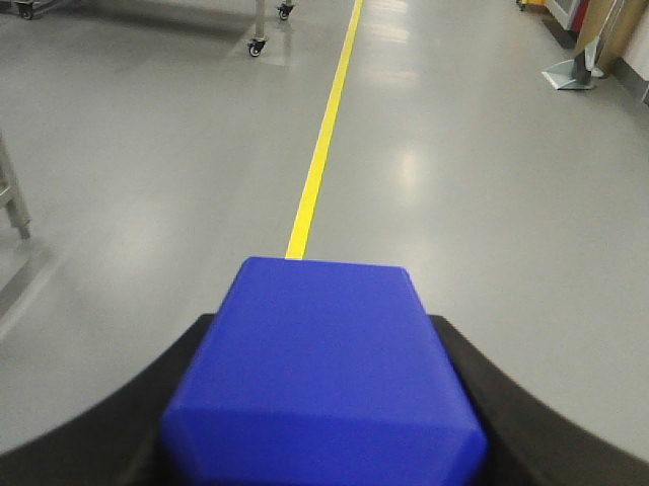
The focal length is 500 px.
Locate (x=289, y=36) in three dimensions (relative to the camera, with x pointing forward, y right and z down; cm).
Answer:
(316.9, -21.5, -118.7)

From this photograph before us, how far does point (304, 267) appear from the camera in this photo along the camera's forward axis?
121 mm

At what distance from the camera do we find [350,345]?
0.094 meters

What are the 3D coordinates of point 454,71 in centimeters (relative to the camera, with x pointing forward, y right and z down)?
(299.4, 77.7, -91.6)

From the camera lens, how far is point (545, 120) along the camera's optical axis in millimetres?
2585

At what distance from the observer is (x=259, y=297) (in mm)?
110

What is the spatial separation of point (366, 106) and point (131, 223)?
4.404ft

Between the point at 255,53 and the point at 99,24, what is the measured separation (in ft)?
3.211

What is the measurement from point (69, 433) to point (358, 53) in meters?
3.194

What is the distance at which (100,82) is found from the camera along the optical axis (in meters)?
2.414

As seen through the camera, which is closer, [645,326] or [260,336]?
[260,336]

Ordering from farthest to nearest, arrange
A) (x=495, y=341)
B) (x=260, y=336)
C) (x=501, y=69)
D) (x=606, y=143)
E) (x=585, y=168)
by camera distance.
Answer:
(x=501, y=69) > (x=606, y=143) > (x=585, y=168) > (x=495, y=341) > (x=260, y=336)

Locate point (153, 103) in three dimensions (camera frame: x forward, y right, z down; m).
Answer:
(2.303, -0.775, -0.556)

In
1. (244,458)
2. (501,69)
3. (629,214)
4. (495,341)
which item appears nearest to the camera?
(244,458)

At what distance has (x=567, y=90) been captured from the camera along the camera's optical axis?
9.624 ft

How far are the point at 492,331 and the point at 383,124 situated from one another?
124.5cm

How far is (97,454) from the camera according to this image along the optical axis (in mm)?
73

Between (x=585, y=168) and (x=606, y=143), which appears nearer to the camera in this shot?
(x=585, y=168)

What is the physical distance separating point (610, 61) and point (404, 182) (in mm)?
1958

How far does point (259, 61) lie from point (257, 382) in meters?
2.915

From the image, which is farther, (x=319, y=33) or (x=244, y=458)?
(x=319, y=33)

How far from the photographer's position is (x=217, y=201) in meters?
1.781

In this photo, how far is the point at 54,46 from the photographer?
2689 millimetres
